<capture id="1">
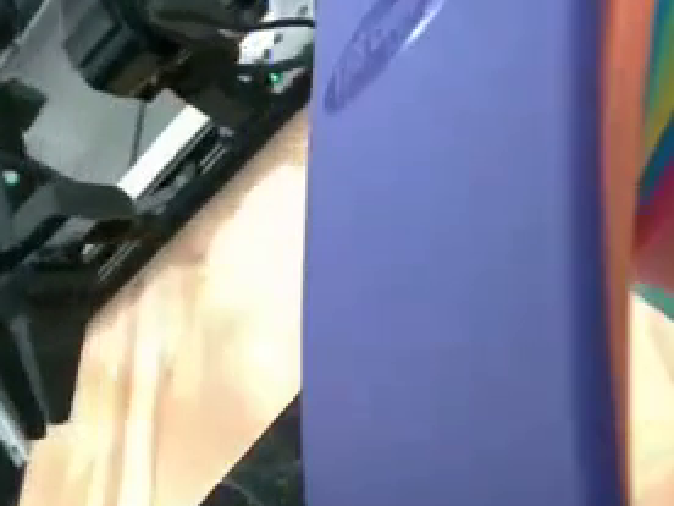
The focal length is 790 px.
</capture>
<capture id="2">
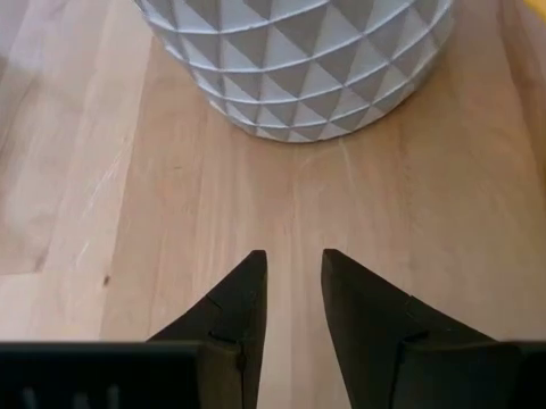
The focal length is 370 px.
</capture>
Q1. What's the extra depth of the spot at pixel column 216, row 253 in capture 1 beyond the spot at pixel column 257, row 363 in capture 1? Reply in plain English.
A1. Something like 0.126 meters.

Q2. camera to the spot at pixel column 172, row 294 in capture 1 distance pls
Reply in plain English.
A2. Somewhere near 0.648 meters.

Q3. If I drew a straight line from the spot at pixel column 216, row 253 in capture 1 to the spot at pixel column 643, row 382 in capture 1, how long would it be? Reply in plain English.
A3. ~0.387 meters

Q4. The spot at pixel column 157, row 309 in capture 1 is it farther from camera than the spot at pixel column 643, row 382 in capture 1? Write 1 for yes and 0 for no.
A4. 1

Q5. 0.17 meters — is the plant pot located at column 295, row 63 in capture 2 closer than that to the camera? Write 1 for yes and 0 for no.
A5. 1

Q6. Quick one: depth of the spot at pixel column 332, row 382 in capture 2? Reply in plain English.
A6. It's 0.130 meters away.

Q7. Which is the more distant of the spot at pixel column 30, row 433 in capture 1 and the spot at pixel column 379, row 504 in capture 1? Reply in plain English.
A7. My answer is the spot at pixel column 30, row 433 in capture 1.

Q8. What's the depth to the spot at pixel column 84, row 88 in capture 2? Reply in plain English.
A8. About 0.237 meters from the camera.

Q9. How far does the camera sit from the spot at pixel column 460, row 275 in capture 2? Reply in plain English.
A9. I'd say 0.131 meters.

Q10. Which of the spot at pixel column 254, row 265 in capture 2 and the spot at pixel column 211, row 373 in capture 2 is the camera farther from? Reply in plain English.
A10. I think the spot at pixel column 254, row 265 in capture 2.

